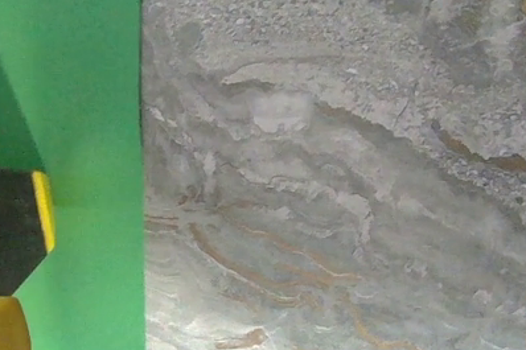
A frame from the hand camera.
Query: Please say whether the green sheet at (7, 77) lies to the right of the robot's hand. Yes or no?
Result: No
